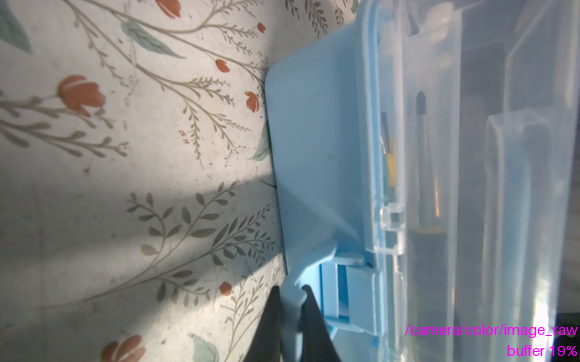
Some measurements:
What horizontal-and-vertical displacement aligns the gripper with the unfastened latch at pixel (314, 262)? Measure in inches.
0.5 in right and 0.4 in up, then it's aligned.

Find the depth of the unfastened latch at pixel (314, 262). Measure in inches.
That's 3.9 in.

